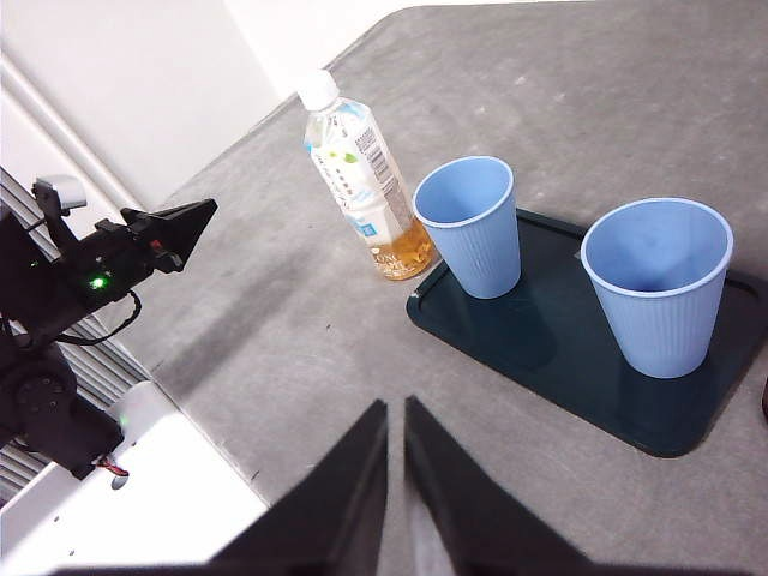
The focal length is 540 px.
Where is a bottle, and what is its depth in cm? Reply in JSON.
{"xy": [345, 144], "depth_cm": 45.4}
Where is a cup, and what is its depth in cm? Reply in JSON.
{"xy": [657, 252], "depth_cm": 37.6}
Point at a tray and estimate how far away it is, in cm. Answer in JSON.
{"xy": [543, 335], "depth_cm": 44.2}
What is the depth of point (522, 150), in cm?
61.0
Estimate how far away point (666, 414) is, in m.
0.365
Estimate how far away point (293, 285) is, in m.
0.606
